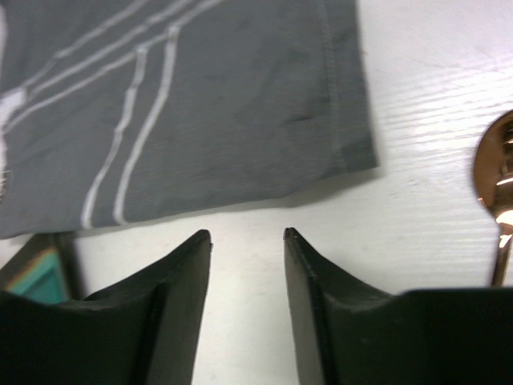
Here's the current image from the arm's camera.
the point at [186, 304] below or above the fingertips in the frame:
below
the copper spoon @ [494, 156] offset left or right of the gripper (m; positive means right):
0.117
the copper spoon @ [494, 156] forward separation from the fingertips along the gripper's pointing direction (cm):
2.7
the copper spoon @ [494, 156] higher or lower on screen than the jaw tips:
higher
